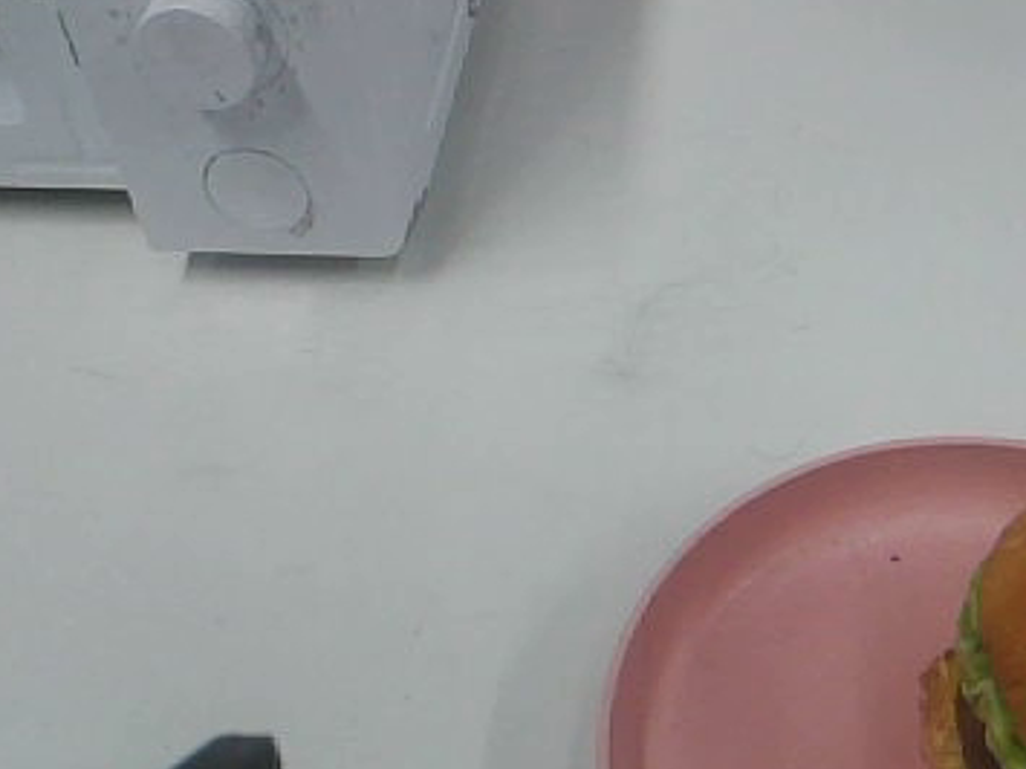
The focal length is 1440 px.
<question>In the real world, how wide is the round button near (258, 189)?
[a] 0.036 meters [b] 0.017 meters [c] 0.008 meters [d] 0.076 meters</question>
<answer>a</answer>
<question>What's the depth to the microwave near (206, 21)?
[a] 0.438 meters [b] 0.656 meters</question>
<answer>a</answer>
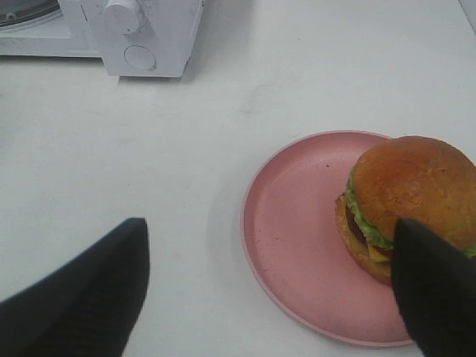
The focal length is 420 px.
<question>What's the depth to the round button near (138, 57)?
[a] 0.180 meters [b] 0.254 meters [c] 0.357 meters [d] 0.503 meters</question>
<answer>d</answer>
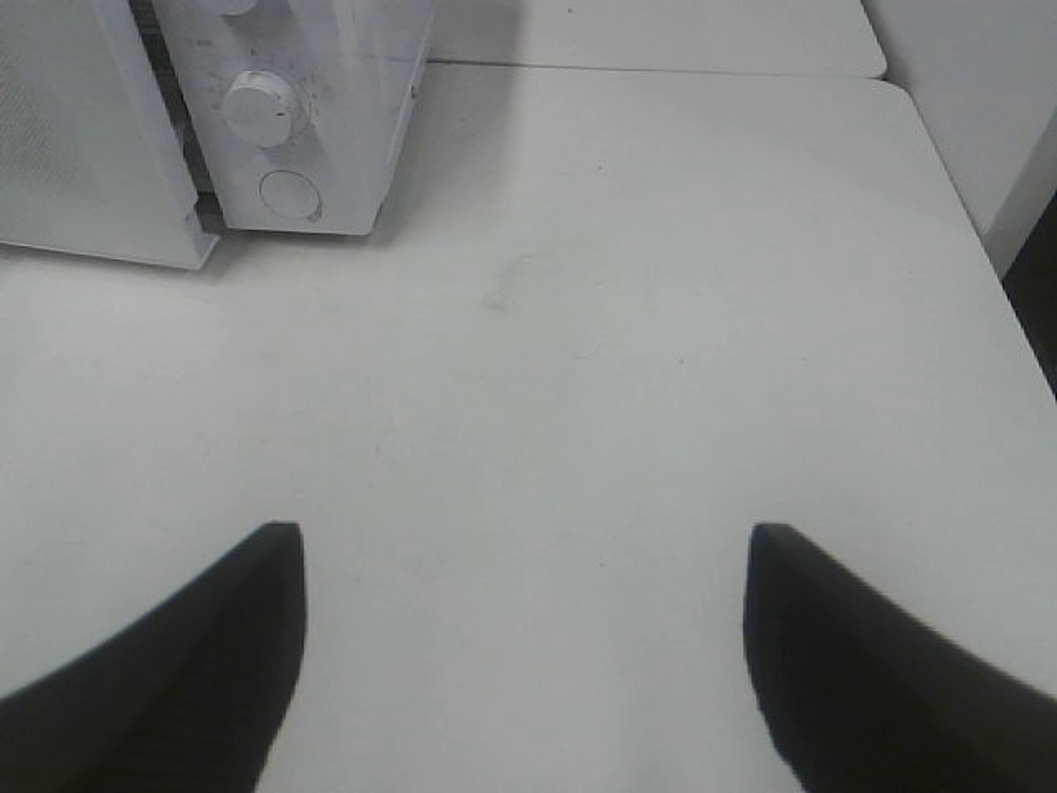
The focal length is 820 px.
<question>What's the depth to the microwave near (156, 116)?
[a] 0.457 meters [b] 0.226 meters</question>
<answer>a</answer>
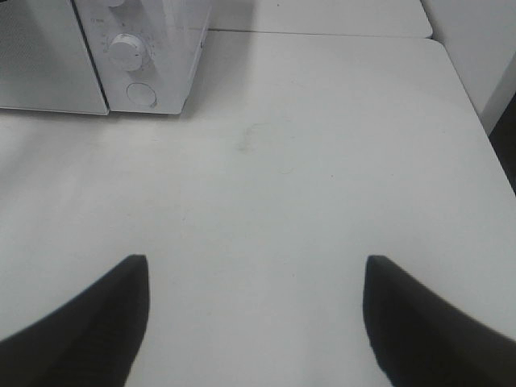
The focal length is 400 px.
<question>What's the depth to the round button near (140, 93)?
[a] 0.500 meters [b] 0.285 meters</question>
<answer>a</answer>
